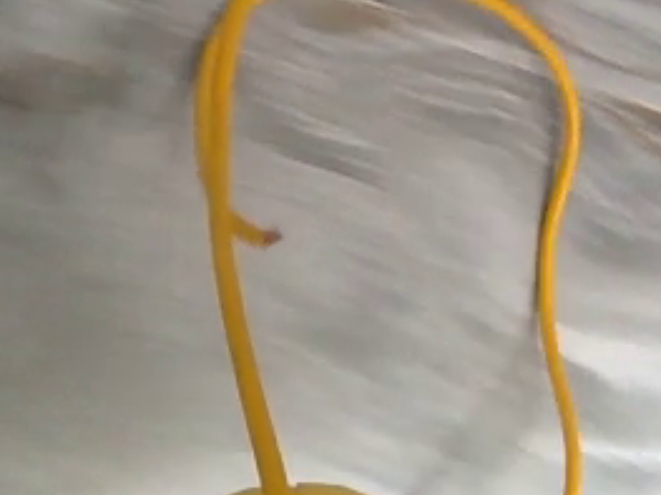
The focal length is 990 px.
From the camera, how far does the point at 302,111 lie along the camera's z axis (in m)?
0.119

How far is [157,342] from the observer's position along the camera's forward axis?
11.6 centimetres

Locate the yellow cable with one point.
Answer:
[212, 134]

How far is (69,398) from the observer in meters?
0.113

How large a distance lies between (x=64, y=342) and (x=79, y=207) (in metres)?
0.016

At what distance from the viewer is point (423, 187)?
128 millimetres

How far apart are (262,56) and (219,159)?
0.044 ft

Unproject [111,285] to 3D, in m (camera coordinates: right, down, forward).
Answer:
(-0.025, 0.004, 0.113)

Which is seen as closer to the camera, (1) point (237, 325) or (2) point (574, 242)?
(1) point (237, 325)

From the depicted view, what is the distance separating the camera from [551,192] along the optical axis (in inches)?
5.35

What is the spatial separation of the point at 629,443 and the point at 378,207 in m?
0.055

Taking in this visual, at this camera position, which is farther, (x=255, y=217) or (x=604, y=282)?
(x=604, y=282)

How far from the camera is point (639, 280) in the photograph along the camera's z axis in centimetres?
14.5

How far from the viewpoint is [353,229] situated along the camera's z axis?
12.5 cm

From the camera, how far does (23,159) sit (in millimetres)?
107

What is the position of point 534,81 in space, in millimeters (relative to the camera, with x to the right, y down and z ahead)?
(27, -22, 132)

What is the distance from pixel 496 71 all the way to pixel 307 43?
0.027 meters
